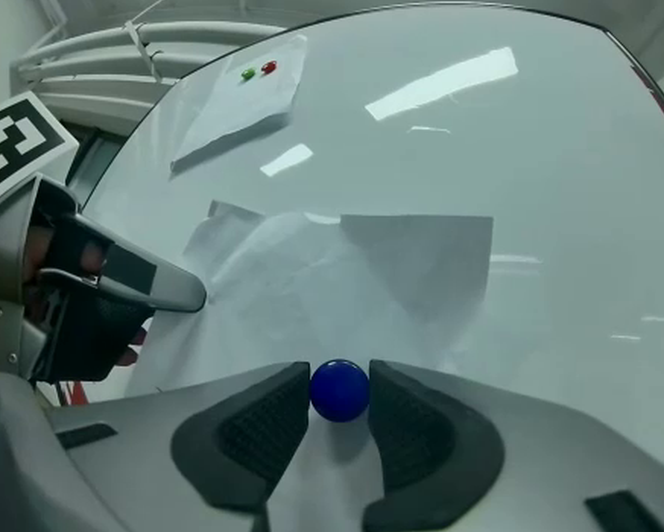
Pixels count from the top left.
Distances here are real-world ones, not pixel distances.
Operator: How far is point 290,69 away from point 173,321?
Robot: 35.7 cm.
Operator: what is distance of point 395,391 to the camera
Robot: 8.4 cm.
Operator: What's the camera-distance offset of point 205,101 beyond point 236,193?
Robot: 14.8 cm.
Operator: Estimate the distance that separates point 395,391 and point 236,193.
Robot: 20.0 cm.
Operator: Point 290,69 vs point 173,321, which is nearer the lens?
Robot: Point 173,321.
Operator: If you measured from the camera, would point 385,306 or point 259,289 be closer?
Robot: Point 385,306.
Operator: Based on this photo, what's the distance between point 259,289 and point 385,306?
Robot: 8.0 cm.
